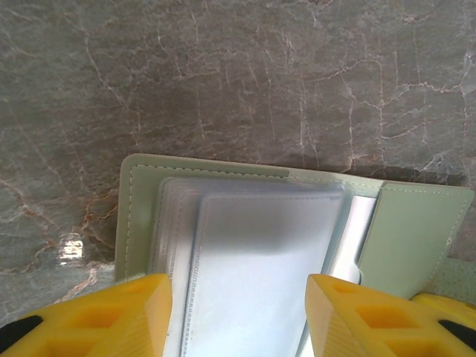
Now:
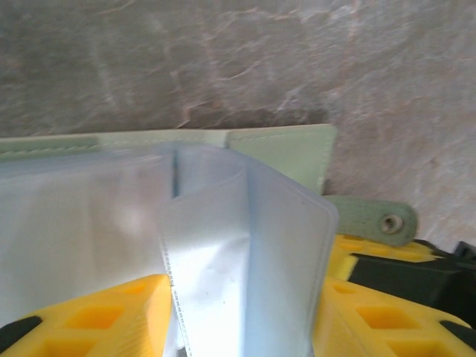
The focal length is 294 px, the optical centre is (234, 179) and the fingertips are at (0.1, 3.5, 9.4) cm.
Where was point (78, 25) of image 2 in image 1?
[298, 88]
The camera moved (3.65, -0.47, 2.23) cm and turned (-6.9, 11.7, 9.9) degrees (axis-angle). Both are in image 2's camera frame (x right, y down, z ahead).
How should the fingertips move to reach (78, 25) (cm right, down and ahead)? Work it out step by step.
Match in image 1: (298, 88)
Lens distortion: small
Without the rotation = (298, 88) rotated by (6.9, -11.7, -9.9) degrees = (219, 45)
Disparity in x = 219 − 78 = 141 px
Pixels from centre = 219 − 234 = -15 px
Depth = (focal length × move right − pixels from centre × move ahead) ÷ disparity = (294 × 3.65 − (-15) × 2.23) ÷ 141 = (1073.1 − (-33.45)) ÷ 141 = 1106.55 ÷ 141 = 7.8 cm
Right of the camera = (x − centre x) × depth ÷ focal length = (78 − 234) × 7.8 ÷ 294 = -4.1 cm
Down from the camera = (y − centre y) × depth ÷ focal length = (25 − 179) × 7.8 ÷ 294 = -4.1 cm
Offset = (right, down, depth) − fingertips = (-4.1, -4.1, 7.8) − (0.1, 3.5, 9.4) = (-4.2, -7.6, -1.6) cm
Between the fingers? no
